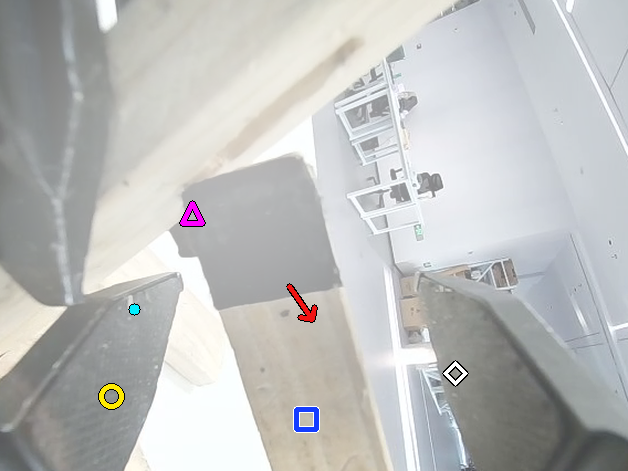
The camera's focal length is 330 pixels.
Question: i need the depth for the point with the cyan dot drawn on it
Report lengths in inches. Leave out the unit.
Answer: 2.9

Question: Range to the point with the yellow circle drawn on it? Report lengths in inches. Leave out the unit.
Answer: 2.6

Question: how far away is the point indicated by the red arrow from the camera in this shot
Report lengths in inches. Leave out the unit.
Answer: 3.1

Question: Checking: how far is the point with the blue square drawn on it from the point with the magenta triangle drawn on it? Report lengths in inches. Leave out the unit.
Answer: 2.3

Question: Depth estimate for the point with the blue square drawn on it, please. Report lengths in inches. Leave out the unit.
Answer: 3.2

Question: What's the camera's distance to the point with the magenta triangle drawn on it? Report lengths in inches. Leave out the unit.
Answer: 3.0

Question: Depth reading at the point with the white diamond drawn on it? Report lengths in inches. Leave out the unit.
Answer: 3.2

